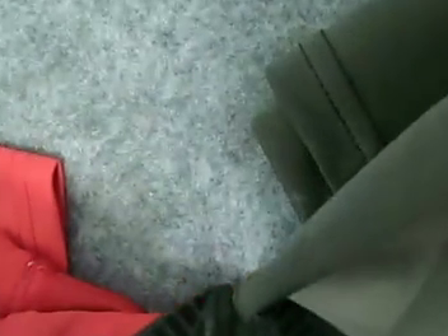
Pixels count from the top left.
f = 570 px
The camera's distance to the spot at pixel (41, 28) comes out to 7.1 inches.
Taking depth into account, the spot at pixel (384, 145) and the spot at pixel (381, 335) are 2.0 inches apart.
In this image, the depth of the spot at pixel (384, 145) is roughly 5.6 inches.
